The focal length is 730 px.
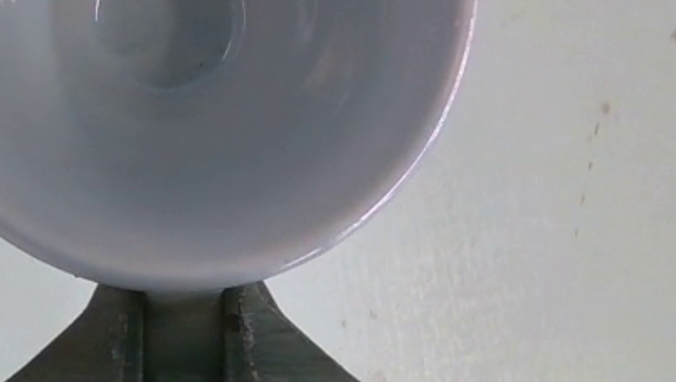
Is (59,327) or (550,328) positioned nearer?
(59,327)

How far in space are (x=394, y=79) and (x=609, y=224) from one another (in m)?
0.266

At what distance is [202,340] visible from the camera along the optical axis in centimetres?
10.4

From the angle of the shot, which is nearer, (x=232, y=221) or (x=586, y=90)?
(x=232, y=221)

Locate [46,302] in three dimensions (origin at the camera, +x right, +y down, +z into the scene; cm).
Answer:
(-11.9, 4.6, 28.2)

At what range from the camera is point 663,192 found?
35.5cm

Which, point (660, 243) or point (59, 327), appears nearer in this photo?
point (59, 327)

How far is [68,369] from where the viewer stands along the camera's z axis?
82mm

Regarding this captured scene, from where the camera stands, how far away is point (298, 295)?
311 millimetres

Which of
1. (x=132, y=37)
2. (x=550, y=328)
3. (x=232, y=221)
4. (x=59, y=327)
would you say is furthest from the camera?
(x=550, y=328)

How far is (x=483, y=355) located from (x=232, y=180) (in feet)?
0.809

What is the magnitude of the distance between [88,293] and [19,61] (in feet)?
0.645

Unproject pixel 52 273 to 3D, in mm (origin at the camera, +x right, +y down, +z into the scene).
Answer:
(-117, 34, 283)

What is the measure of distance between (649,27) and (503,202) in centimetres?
10.4

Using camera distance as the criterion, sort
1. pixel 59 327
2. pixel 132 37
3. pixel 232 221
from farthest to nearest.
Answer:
pixel 59 327 → pixel 132 37 → pixel 232 221

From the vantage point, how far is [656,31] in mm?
354

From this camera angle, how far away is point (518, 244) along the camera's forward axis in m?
0.337

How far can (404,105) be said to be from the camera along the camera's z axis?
0.105m

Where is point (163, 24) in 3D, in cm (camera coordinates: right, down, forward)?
(-3.2, -3.1, 13.1)

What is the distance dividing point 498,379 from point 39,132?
27.2cm

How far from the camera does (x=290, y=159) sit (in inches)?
4.39

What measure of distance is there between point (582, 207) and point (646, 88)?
0.202 feet

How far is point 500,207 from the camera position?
0.334m
